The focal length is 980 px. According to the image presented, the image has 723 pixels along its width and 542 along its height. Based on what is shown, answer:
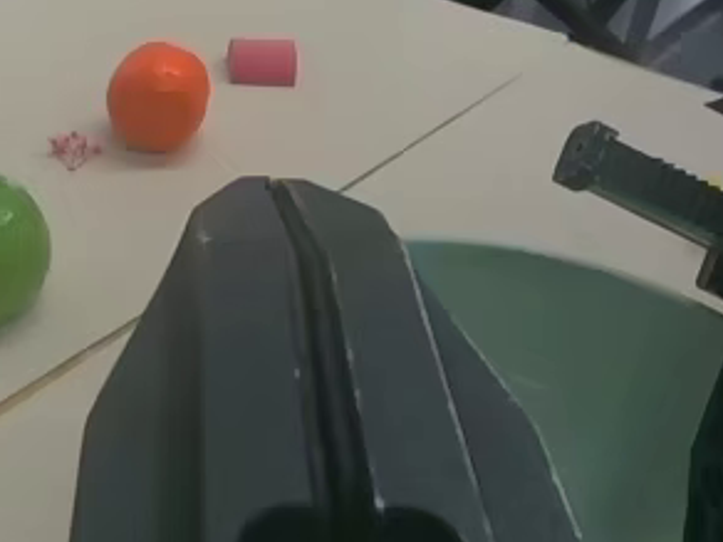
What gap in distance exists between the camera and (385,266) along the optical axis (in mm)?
76

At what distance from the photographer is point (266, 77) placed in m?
0.63

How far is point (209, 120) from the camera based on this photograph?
0.59 meters

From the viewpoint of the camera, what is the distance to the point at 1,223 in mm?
372

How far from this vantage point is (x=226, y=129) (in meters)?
0.58

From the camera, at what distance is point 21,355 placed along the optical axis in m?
0.39

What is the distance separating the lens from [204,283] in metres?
0.07

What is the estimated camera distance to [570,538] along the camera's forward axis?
6.7 centimetres
